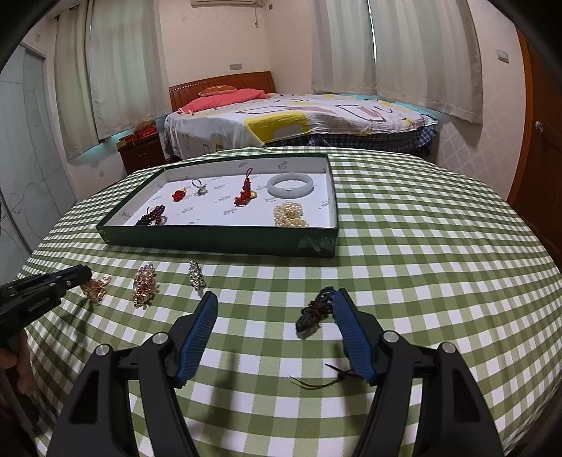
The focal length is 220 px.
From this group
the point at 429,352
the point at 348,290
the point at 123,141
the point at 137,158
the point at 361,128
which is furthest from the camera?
the point at 137,158

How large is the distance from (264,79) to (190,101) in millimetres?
1089

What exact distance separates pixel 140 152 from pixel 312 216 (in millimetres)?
2194

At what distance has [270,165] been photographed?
359 mm

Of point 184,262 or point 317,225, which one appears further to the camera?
point 317,225

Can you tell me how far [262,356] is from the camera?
13.4 cm

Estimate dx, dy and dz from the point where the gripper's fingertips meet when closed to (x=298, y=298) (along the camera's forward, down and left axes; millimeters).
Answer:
(41, 10, -19)

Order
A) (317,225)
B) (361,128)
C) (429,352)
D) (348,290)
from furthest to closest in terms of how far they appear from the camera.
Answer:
(361,128) > (317,225) > (348,290) > (429,352)

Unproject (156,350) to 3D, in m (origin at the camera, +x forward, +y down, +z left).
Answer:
(0.064, 0.041, 0.044)

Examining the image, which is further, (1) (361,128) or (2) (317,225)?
(1) (361,128)

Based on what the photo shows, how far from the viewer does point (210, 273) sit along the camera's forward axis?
7.90 inches

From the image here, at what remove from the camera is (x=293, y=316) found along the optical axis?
0.518ft

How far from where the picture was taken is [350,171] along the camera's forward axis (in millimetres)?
355

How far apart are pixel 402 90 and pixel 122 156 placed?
254.5 centimetres

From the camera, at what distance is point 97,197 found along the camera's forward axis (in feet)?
1.508

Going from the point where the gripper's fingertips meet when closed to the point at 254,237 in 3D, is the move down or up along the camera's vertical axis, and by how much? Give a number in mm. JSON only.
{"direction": "up", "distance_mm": 40}

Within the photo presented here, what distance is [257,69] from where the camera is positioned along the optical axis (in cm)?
220.9

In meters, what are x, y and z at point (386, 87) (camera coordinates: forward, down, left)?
(1.197, -1.215, -0.894)

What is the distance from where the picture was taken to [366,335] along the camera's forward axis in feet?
0.250

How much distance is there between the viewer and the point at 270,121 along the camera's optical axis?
1.883ft

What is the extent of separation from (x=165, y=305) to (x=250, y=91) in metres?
2.422

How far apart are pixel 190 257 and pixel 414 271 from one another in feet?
0.754

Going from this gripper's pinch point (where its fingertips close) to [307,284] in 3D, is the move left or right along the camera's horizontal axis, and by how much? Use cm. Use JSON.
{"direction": "right", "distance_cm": 2.8}

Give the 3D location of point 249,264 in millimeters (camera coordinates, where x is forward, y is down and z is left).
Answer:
(205, 23, 23)

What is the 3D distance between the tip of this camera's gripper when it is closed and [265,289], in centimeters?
5.2

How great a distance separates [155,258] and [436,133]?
5.831ft

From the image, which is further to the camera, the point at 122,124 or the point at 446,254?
the point at 122,124
